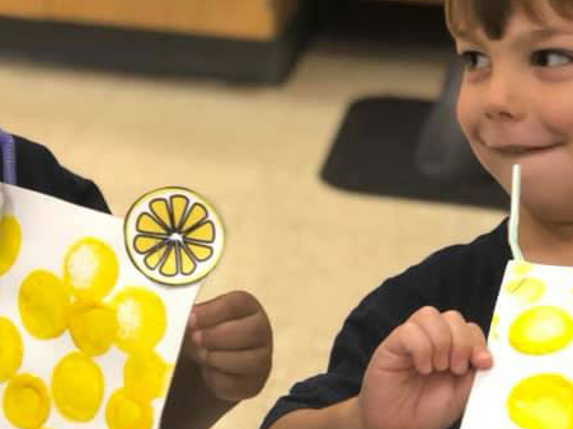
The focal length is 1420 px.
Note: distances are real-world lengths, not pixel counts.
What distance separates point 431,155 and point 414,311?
1162 millimetres

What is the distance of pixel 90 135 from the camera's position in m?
1.80

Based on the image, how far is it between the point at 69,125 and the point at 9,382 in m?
1.22

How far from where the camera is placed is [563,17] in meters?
0.63

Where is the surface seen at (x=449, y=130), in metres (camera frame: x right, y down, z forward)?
(0.21, -0.11, 1.85)

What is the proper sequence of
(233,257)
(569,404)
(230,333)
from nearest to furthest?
1. (569,404)
2. (230,333)
3. (233,257)

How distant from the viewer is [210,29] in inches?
83.3

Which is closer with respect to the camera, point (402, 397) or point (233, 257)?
point (402, 397)

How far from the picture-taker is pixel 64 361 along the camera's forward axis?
0.63m

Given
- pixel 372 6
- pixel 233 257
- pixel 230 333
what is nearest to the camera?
pixel 230 333

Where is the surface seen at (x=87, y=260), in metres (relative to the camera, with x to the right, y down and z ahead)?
(-0.09, 0.02, 0.62)

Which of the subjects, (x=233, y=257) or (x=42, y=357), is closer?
(x=42, y=357)

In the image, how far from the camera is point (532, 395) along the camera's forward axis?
566 mm

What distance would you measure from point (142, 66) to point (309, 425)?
1.55m

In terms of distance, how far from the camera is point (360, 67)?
2.13 meters

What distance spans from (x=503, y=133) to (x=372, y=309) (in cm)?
12

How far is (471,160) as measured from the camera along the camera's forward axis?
1821mm

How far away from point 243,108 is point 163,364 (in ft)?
4.72

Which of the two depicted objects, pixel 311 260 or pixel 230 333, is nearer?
pixel 230 333

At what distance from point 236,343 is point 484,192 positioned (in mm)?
1099

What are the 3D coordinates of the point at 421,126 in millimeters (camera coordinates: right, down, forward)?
(186, -122, 1964)

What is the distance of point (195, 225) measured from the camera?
0.60 m

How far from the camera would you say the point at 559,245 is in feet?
2.25
